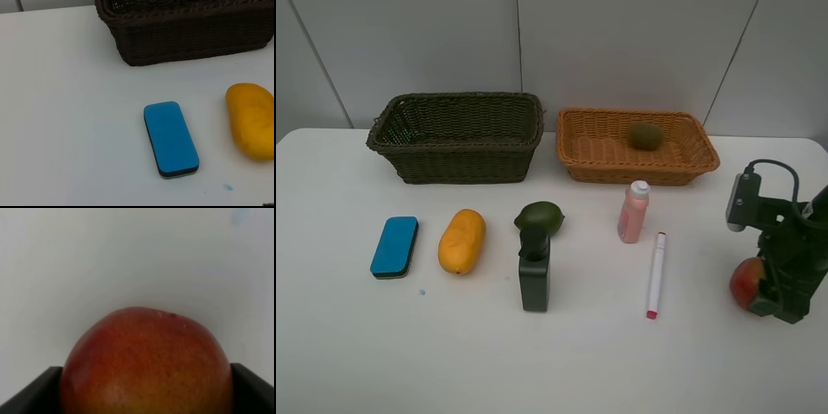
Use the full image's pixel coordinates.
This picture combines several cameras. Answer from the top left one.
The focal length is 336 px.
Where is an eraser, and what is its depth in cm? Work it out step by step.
Location: (170, 139)
Edges: (151, 144), (189, 134)
Size in the image = √((189 - 151)² + (144 - 134)²) = 39 px
Real size ≈ 5.0 cm
Distance = focal length · real size / size in the image = 336 · 5.0 / 39 = 43.1 cm
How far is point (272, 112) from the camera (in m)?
0.394
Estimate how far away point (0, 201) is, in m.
0.395
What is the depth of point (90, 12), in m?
0.604
